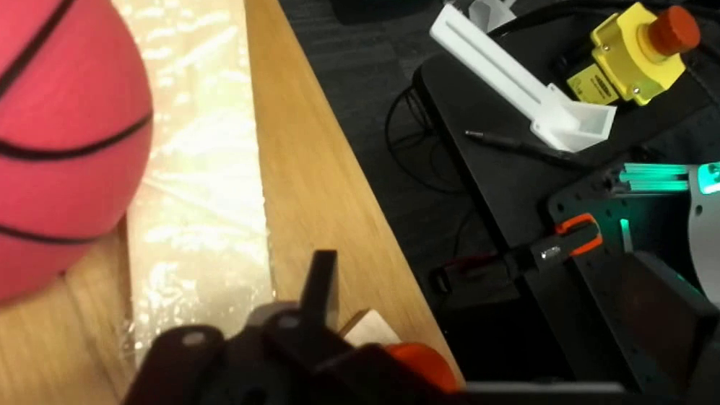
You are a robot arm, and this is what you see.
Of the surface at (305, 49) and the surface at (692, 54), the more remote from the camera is the surface at (305, 49).
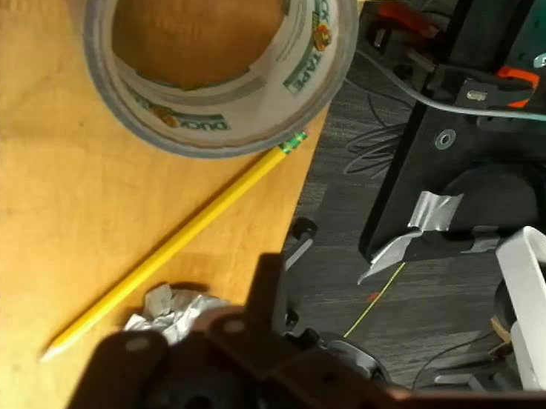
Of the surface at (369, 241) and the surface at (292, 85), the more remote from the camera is the surface at (369, 241).
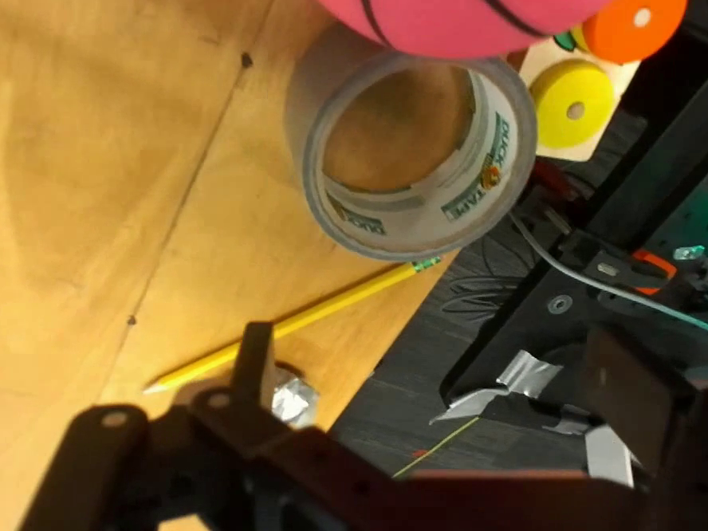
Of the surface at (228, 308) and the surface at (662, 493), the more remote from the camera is the surface at (228, 308).
